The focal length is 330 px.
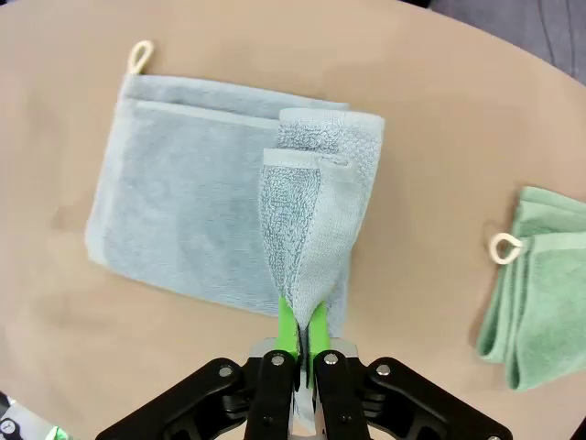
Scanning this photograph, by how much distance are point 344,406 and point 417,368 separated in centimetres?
25.3

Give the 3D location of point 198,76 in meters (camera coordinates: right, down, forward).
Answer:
(-0.078, -0.120, 0.244)

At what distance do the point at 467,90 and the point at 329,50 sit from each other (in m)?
0.119

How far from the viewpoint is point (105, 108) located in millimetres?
252

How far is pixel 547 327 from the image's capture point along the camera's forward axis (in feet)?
0.827

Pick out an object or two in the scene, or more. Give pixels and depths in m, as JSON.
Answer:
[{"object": "grey-blue towel", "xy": [197, 215], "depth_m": 0.267}]

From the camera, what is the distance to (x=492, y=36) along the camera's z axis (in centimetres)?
22.2

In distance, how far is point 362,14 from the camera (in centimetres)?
22.6

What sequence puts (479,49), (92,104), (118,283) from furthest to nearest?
(118,283)
(92,104)
(479,49)

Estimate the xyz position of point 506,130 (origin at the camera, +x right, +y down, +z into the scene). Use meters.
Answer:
(0.184, -0.082, 0.238)

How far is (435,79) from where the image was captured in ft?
0.769

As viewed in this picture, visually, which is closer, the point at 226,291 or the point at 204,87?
the point at 204,87

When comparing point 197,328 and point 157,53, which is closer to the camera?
point 157,53

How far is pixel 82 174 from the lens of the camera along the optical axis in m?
0.266

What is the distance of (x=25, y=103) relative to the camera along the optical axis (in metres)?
0.253

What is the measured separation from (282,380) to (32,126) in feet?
1.152

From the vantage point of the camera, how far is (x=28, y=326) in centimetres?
31.3

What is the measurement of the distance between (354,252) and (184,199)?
5.78 inches
